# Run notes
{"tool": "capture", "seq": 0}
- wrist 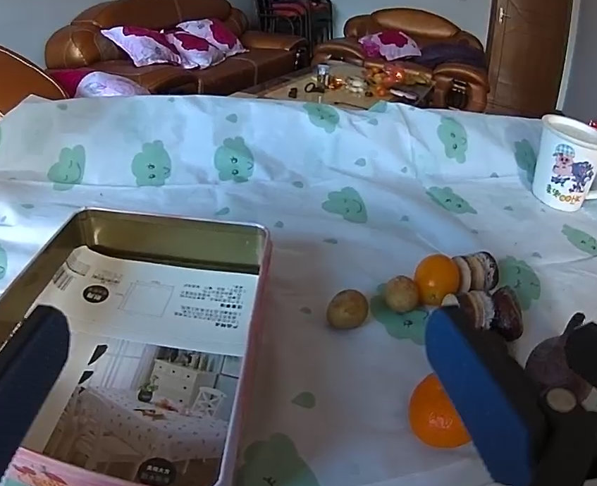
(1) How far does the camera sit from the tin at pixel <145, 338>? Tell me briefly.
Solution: Roughly 0.26 m.
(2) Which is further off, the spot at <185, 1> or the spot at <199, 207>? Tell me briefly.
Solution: the spot at <185, 1>
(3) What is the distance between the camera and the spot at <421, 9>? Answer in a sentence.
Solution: That's 3.82 m.
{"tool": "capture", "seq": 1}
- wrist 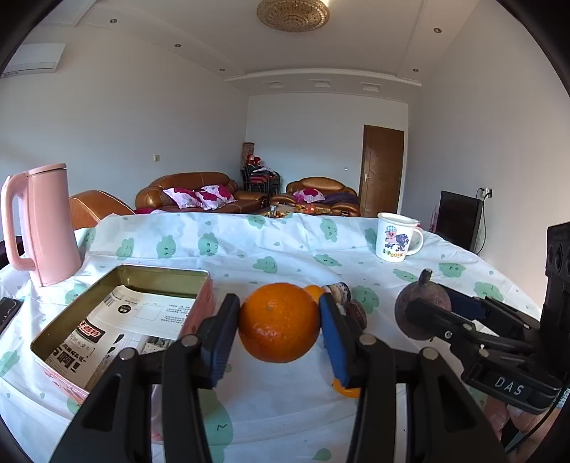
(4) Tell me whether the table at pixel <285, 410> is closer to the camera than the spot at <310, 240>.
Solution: Yes.
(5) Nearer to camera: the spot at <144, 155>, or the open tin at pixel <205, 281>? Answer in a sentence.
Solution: That's the open tin at pixel <205, 281>.
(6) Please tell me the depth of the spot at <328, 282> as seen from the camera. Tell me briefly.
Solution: Estimated at 0.34 m.
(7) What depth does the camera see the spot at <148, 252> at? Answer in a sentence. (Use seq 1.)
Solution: It's 0.39 m away.
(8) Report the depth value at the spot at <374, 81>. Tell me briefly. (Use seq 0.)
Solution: Looks like 2.18 m.
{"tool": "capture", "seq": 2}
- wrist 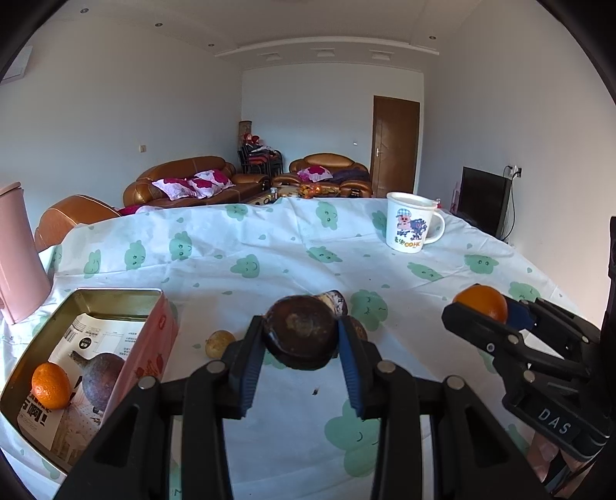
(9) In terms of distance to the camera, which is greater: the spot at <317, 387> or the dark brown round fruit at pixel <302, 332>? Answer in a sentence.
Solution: The spot at <317, 387> is the more distant one.
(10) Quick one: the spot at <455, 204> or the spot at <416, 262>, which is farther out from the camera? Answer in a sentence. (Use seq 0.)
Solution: The more distant is the spot at <455, 204>.
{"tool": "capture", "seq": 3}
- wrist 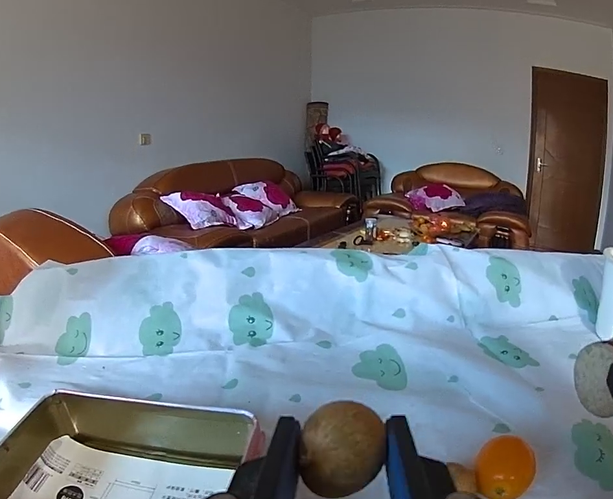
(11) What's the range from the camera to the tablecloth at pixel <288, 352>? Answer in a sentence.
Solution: The depth is 0.34 m.
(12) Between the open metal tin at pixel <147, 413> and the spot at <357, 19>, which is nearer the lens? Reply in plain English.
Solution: The open metal tin at pixel <147, 413>, by the look of it.
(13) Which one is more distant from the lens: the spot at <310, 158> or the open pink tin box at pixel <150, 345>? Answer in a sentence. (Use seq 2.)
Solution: The spot at <310, 158> is deeper.
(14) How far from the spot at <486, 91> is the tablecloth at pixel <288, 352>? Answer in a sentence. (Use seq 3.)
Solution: My estimate is 4.43 m.
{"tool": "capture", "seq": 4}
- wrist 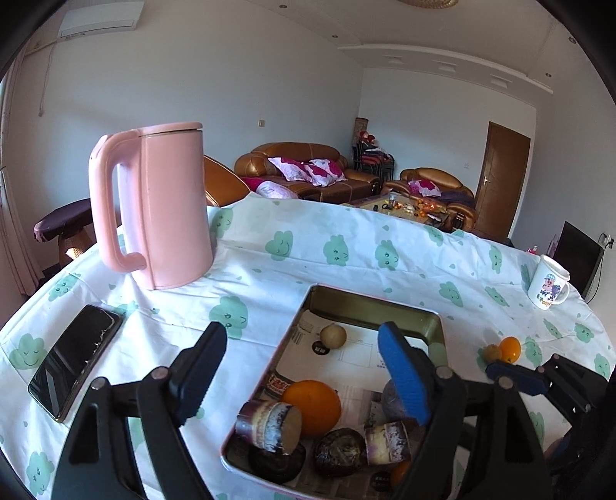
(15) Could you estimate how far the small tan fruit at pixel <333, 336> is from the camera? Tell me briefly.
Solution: 0.22 m from the camera.
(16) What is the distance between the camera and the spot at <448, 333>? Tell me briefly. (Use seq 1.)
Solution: Estimated at 0.09 m.
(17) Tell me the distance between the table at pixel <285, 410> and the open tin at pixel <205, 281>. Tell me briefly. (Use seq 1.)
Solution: approx 0.16 m
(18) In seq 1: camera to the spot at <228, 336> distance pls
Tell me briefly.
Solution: About 0.09 m from the camera.
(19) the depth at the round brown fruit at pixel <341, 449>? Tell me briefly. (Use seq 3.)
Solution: 0.09 m.
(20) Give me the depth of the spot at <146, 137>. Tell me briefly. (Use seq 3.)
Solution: About 2.76 m.
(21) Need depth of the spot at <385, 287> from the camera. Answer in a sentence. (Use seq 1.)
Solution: It's roughly 0.33 m from the lens.
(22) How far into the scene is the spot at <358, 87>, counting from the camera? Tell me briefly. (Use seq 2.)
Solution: Maybe 3.38 m.
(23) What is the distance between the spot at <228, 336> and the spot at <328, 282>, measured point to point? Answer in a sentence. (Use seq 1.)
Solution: That's roughly 0.28 m.
